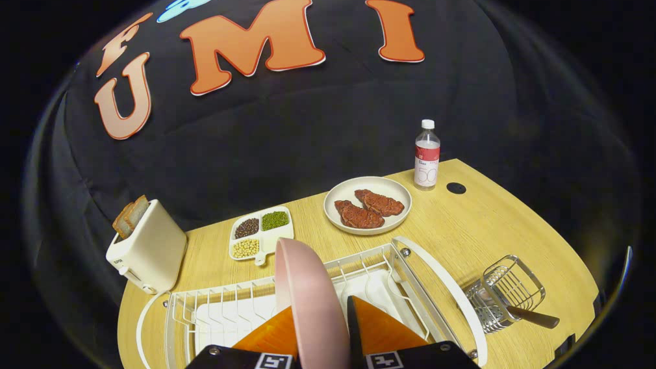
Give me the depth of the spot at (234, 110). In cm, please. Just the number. 46.6
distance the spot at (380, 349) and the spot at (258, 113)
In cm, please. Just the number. 54.6
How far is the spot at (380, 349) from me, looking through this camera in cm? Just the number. 6.2
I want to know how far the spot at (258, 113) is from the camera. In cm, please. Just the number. 48.4
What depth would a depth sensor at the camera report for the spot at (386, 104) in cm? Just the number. 53.1
